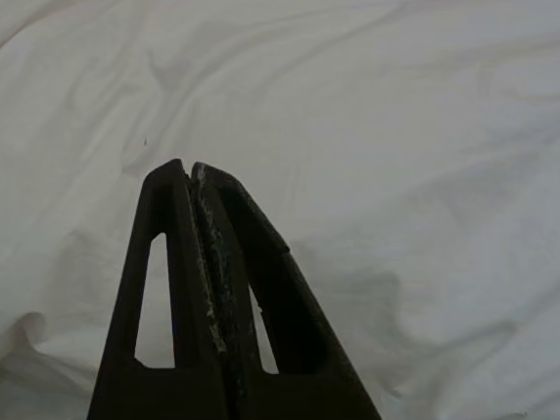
Measure point x=94, y=209 to the duvet at x=213, y=30, straight line. (in centimetres) No need to be exact.
13 cm
What distance is point x=368, y=146 from the camera at? (in centimetres) No need to be exact.
34 cm
What's the length of the vector from point x=413, y=155 to point x=368, y=146? (in centimetres) No need to be exact.
2 cm
How far does point x=429, y=69 sit from point x=202, y=72? (in centimetres) No need to be exact.
12 cm
Does the duvet at x=213, y=30 fall at a range of less than 70 cm from the camera? True or false?
true
Checking: how far is point x=429, y=69 from my camera right now? (in centimetres) No need to be exact.
37 cm
Give the depth of point x=339, y=151 relative to the camera. (in centimetres) No need to be exact.
34 cm
